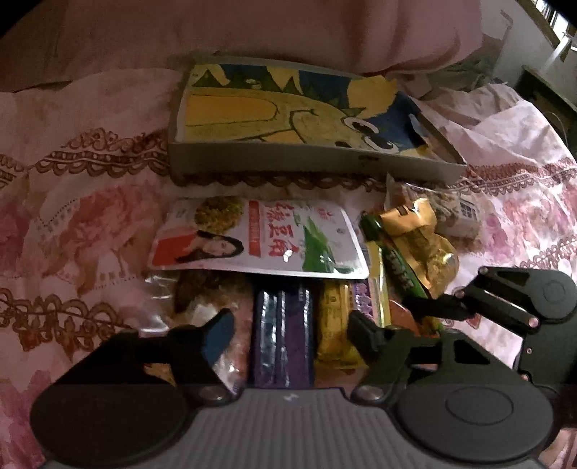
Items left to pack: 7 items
Distance of the pink pillow at pixel [253, 32] relative to the purple bar at pixel [283, 336]? Round it.
Answer: 0.51 m.
Say the depth of the spot at pixel [396, 266]. Round it.
Answer: 0.22 m.
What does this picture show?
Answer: A black gripper is reaching over a group of packaged items on a patterned cloth, with an open box behind them.
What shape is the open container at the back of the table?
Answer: It is rectangular.
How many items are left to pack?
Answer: There are 7 items left to pack.
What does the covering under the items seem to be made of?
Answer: It seems to be made of fabric.
